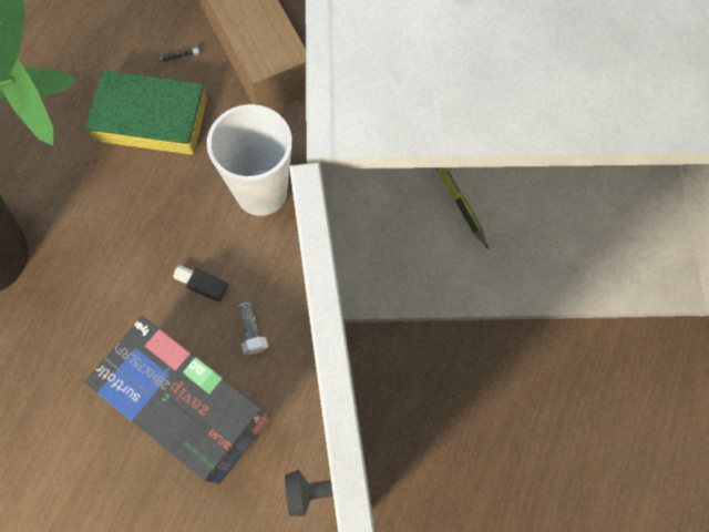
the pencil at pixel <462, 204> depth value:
64 cm
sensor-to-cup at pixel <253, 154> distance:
64 cm
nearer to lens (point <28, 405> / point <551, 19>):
point <551, 19>
